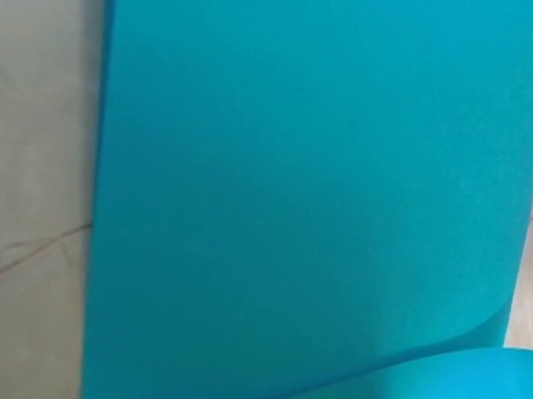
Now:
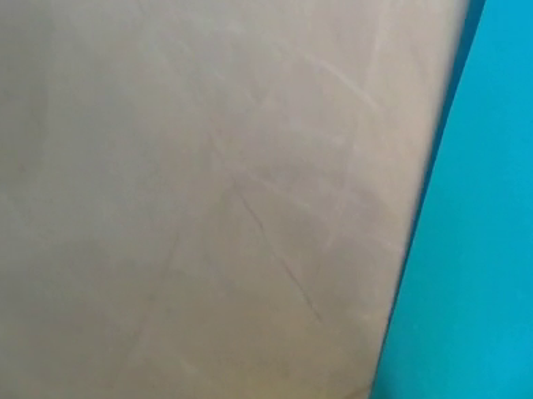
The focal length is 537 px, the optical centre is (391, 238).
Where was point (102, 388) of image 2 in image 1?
out of view
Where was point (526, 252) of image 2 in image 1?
[386, 57]
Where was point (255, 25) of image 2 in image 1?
out of view
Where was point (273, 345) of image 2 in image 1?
out of view
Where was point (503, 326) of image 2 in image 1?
[360, 158]
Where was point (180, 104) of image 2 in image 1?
out of view
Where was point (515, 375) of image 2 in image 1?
[387, 233]
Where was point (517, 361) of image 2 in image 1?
[387, 214]
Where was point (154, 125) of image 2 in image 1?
out of view
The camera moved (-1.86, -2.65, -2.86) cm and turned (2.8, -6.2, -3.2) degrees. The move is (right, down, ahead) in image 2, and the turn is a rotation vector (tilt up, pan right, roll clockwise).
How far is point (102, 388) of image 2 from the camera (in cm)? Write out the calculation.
Same point in image 1: out of view, so can't triangulate
Estimated depth ~ 6.2 cm
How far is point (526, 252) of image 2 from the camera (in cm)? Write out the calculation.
Same point in image 1: (386, 57)
Lens distortion: small
Without the rotation = (386, 57) rotated by (-2.8, 6.2, 3.2) degrees = (453, 86)
Disparity in y = 86 - 252 = -166 px
Pixels from centre = 86 - 238 = -152 px
Depth = (focal length * move down - pixels from centre * move ahead) / disparity = (537 * (-2.65) - (-152) * (-2.86)) / (-166) = (-1423.05 - 434.72) / (-166) = -1857.77 / (-166) = 11.2 cm
